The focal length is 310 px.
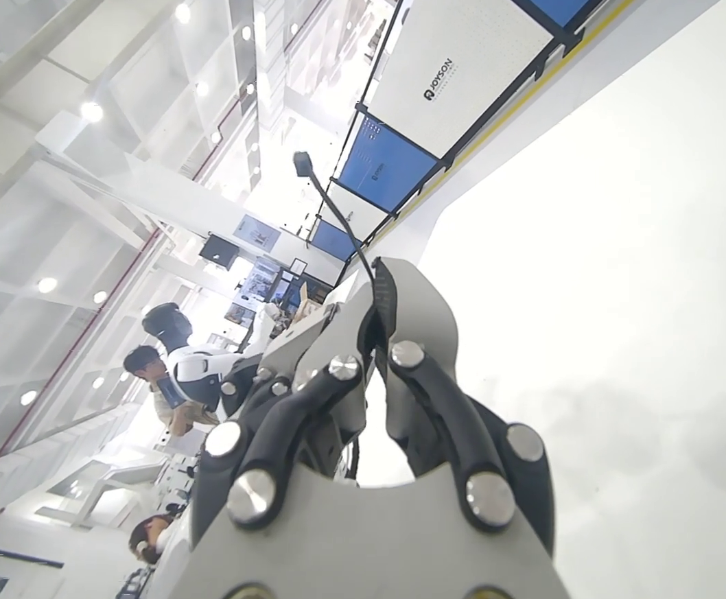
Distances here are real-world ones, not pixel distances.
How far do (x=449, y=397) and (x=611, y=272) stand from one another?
24.9cm

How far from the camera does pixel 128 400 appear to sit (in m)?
5.44

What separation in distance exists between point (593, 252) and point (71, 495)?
21.196 ft

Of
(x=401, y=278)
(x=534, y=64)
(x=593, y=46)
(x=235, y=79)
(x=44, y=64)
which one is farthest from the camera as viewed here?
(x=235, y=79)

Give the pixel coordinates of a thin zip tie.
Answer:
(331, 206)

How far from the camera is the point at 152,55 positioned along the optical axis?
3.28 metres

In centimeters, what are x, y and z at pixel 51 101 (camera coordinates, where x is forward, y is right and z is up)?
(274.6, -255.2, 165.6)

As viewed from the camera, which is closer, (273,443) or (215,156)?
(273,443)

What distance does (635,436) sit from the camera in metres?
0.18

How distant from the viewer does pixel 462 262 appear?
491mm

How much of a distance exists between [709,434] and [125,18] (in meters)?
4.44

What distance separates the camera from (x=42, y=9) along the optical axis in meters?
2.52

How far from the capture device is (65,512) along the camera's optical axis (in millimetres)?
4430

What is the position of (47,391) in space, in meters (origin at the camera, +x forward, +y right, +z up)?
(4.400, -3.887, -1.116)

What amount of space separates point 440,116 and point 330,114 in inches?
129.31

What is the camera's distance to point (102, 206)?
12.598ft

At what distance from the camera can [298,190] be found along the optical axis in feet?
17.14

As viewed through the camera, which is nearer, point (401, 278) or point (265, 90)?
point (401, 278)
